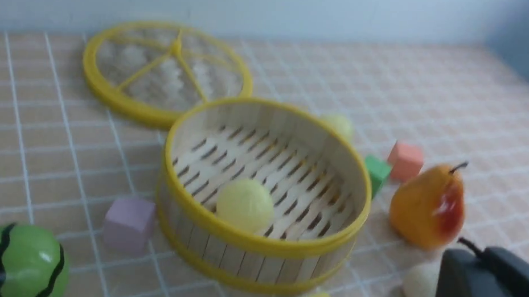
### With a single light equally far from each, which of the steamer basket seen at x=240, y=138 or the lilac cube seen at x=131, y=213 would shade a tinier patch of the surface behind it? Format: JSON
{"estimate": "the lilac cube"}

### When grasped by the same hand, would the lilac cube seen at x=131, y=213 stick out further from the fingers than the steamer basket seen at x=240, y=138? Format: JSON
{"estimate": "no"}

